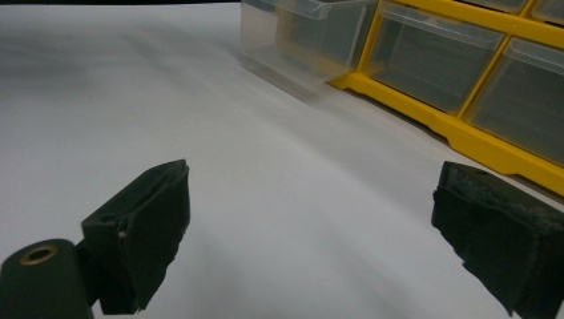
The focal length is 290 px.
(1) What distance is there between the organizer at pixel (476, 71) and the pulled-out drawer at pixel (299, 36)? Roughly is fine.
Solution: 6 in
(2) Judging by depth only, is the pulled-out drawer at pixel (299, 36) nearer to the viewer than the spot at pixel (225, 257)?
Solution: no
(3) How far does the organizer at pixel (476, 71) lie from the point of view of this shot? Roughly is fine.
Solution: 10 in
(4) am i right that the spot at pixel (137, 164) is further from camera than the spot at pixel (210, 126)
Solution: no
